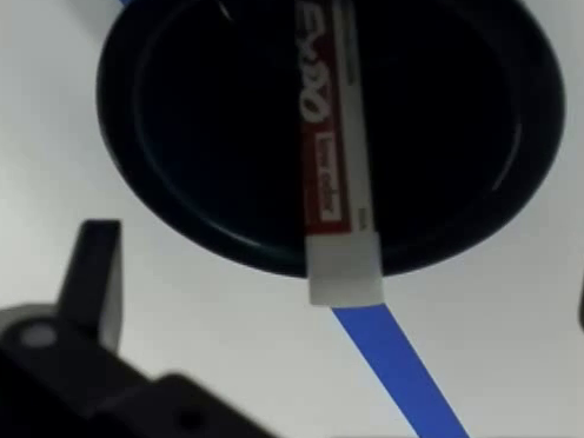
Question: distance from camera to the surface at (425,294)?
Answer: ~38.1 centimetres.

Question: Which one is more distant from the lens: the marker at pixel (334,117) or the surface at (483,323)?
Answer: The surface at (483,323).

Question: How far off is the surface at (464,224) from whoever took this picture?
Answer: ~21.9 centimetres.

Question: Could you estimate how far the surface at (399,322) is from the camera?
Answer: ~39.5 centimetres.

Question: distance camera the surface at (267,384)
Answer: ~43.9 centimetres.

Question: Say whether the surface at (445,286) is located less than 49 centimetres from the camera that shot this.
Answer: Yes.

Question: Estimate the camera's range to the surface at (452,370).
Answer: ~41.7 centimetres.

